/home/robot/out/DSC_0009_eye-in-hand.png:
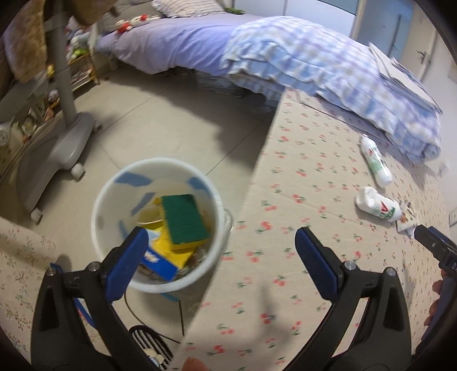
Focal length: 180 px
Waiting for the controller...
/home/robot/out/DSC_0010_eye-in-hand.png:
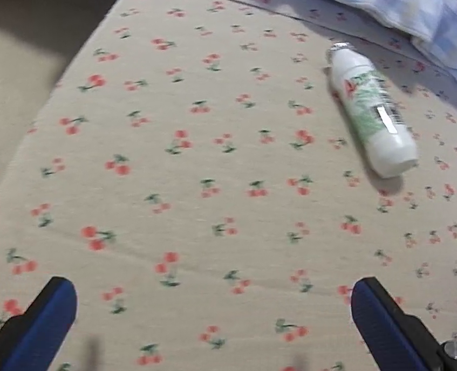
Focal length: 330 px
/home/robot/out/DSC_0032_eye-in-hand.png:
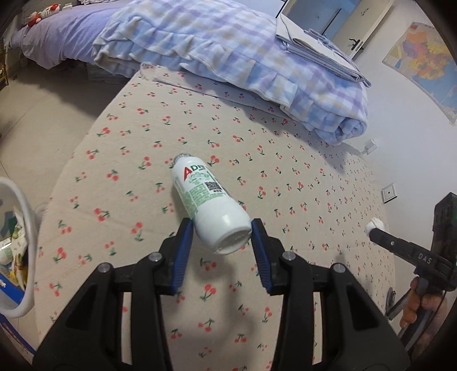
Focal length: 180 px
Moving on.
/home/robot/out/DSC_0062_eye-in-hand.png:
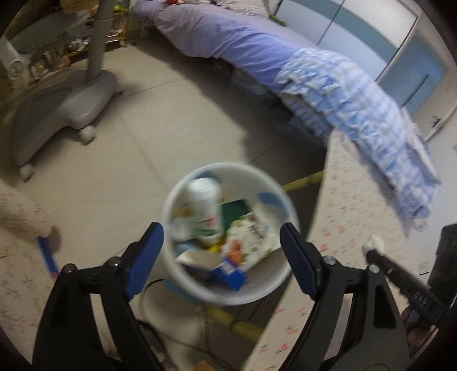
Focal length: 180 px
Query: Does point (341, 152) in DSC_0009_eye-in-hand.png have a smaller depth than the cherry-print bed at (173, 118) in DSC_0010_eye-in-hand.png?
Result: No
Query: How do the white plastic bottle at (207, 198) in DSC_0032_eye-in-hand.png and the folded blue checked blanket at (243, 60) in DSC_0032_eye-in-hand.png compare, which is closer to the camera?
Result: white plastic bottle
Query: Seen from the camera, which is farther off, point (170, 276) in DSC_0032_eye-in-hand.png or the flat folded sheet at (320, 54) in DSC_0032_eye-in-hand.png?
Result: flat folded sheet at (320, 54) in DSC_0032_eye-in-hand.png
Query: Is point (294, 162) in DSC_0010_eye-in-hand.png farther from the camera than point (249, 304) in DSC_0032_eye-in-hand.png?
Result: Yes
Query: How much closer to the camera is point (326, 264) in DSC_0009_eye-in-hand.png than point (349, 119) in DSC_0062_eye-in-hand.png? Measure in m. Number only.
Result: 0.306
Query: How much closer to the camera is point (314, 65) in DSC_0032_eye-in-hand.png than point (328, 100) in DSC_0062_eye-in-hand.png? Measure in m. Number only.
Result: 0.131
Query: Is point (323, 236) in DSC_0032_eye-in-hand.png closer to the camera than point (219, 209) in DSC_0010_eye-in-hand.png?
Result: No
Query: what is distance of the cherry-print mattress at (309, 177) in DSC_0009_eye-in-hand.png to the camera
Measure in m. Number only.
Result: 0.239
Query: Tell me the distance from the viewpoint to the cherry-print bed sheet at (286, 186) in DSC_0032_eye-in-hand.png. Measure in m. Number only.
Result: 0.256
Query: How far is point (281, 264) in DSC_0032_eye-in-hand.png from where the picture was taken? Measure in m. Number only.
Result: 0.074
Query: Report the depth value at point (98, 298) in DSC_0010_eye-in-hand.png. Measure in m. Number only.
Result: 0.152
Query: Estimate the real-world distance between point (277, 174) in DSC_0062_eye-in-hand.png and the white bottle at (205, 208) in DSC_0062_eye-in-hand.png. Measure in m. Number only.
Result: 0.520
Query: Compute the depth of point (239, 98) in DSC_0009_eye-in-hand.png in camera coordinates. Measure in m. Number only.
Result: 0.869
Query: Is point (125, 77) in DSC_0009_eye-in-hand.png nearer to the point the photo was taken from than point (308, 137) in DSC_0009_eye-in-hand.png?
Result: No
